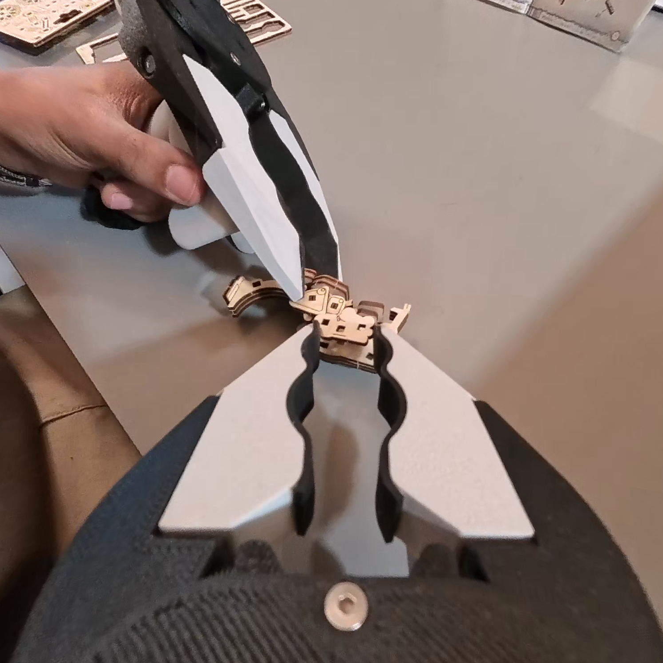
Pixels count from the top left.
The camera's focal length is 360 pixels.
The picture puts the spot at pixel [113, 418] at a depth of 24.2 centimetres.
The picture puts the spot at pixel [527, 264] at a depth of 20.1 centimetres.
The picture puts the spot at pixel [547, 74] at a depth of 28.4 centimetres.
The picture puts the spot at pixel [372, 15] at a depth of 34.4 centimetres.
